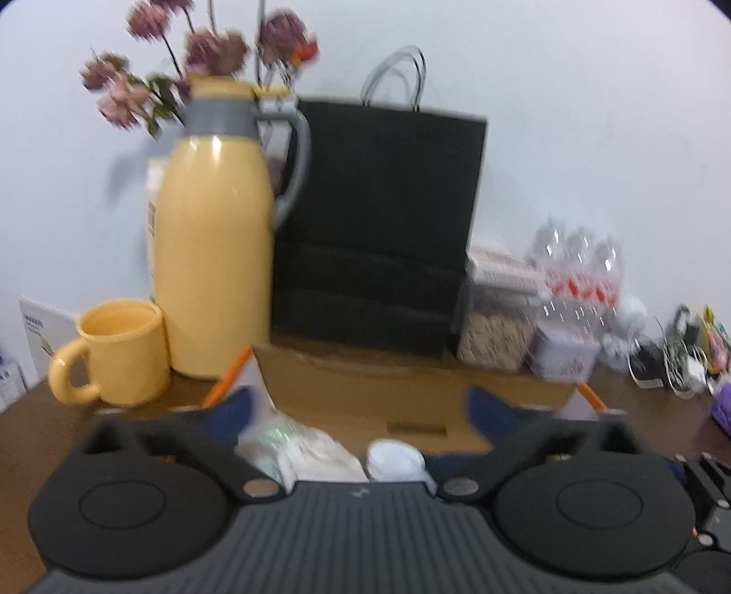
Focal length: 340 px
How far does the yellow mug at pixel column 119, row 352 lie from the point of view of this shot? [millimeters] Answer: Approximately 252 millimeters.
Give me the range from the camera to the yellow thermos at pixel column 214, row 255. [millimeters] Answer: I'd say 308 millimeters.
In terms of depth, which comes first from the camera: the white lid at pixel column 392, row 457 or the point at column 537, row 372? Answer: Should be the white lid at pixel column 392, row 457.
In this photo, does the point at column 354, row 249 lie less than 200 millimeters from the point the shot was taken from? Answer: No.
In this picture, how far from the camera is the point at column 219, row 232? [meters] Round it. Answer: Depth: 0.30 meters.
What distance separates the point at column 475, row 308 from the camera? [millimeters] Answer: I'd say 436 millimeters.
